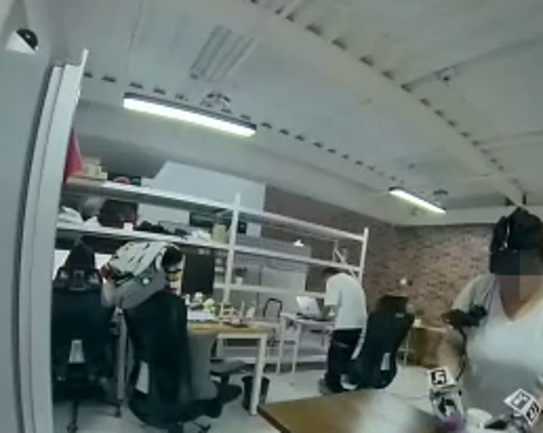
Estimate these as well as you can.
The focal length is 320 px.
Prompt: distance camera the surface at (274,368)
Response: about 3.99 m

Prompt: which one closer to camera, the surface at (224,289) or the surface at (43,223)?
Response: the surface at (43,223)

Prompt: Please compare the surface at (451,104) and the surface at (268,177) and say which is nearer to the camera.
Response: the surface at (451,104)

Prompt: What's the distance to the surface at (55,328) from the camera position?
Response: about 2.25 m

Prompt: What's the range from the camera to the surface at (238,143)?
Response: about 4.95 m

